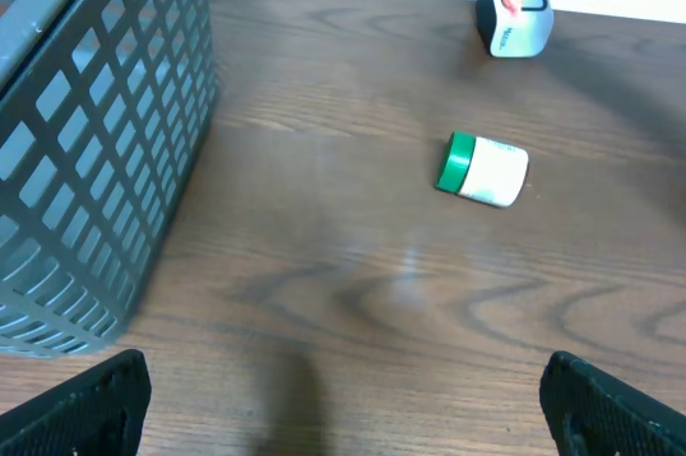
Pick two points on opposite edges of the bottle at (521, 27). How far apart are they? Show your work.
Real size ≈ 10.6 cm
Edges: (477, 27), (551, 27)
Size in pixels = 551 − 477 = 74 px
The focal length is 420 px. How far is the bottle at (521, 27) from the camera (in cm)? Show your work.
Depth = focal length × real size ÷ size in pixels = 420 × 10.6 ÷ 74 = 60.2 cm
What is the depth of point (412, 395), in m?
0.368
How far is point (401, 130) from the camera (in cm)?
53.1
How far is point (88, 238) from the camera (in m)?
0.270
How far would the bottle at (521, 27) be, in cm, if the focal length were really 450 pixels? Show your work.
Depth = focal length × real size ÷ size in pixels = 450 × 10.6 ÷ 74 = 64.5 cm
